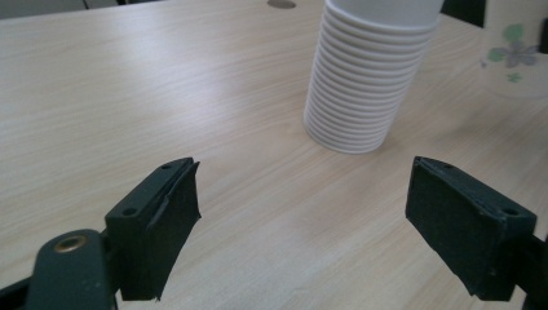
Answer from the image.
What distance is pixel (51, 164) from the camera at in centimeters? Answer in JSON.
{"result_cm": 19.5}
Estimate the camera's range to pixel (230, 211). Measure in centimeters. Answer in JSON.
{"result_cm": 18.1}
How far back from the lens is pixel (431, 70) in centimeters? Answer in JSON.
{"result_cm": 34.4}
In the actual world, pixel (51, 164) is how far from pixel (446, 137) in centimeters? Answer in JSON.
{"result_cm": 31.9}
Next, the distance between pixel (224, 297) and pixel (416, 142). Measure in centimeters. Answer in JSON.
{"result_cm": 19.9}
nearer the camera? pixel (57, 119) or pixel (224, 297)
Answer in JSON.
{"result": "pixel (224, 297)"}
Can you estimate how far pixel (431, 70) is from pixel (230, 211) in centimeters? Answer in JSON.
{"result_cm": 30.9}
